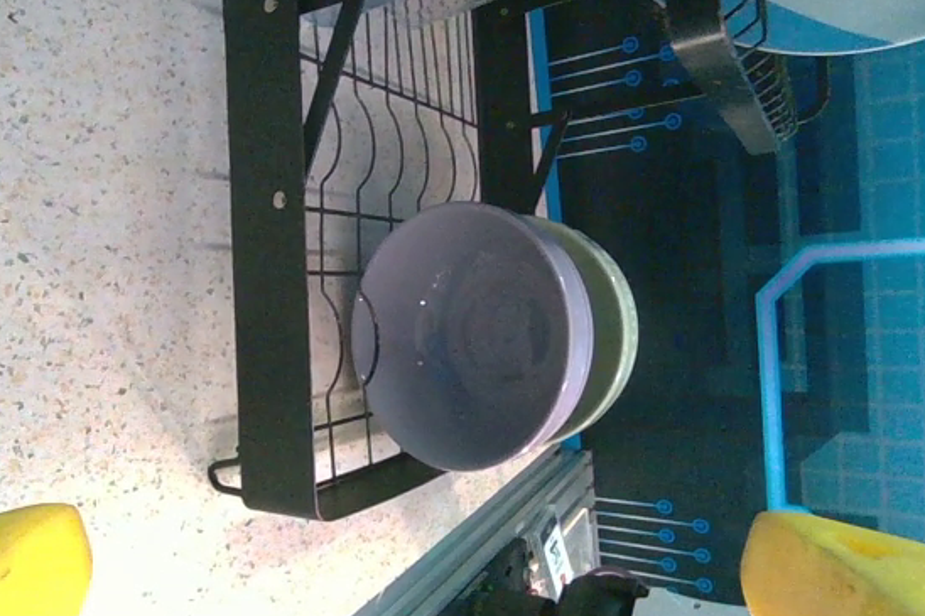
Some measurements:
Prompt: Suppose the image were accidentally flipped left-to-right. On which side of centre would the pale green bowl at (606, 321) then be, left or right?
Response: left

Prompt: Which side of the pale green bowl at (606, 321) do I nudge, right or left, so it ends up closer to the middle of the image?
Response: right

